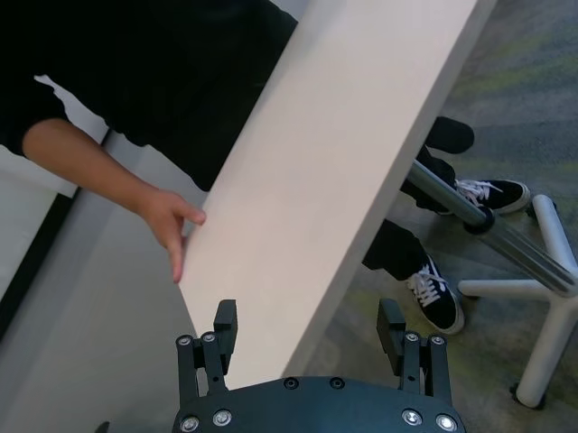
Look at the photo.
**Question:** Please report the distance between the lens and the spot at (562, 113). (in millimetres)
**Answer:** About 989 mm.

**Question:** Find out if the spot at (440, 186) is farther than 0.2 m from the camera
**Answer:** Yes

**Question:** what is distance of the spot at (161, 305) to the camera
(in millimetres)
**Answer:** 1405 mm from the camera.

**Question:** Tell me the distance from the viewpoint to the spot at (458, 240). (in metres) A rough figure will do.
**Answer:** 1.09 m.

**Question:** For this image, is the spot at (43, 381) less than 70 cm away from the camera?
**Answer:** No

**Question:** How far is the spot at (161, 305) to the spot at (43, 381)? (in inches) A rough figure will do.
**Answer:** approx 19 in

